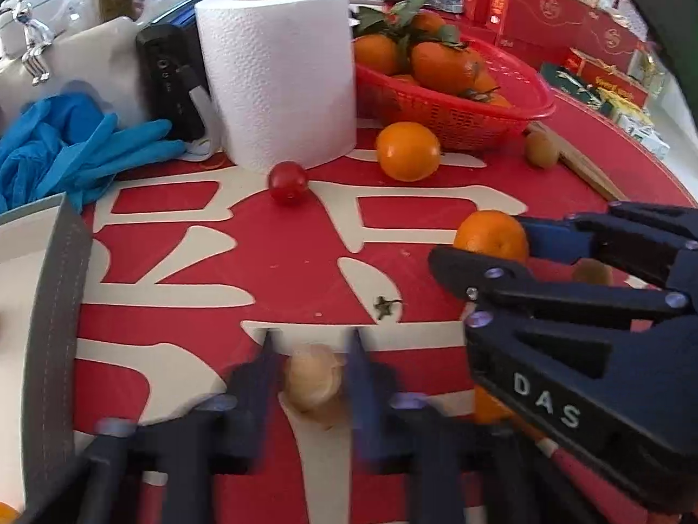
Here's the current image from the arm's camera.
Q: Numbering the items starting from the image's left edge, which gets number 1, the cherry tomato located at (286,182) or the orange located at (409,150)?
A: The cherry tomato
Q: If a robot correctly reported which side of the brown fruit located at (542,153) the orange located at (409,150) is on, what did it report, left or right?
A: Left
Q: If the camera pans left, will the brown fruit located at (542,153) drift toward the middle of the frame?
A: No
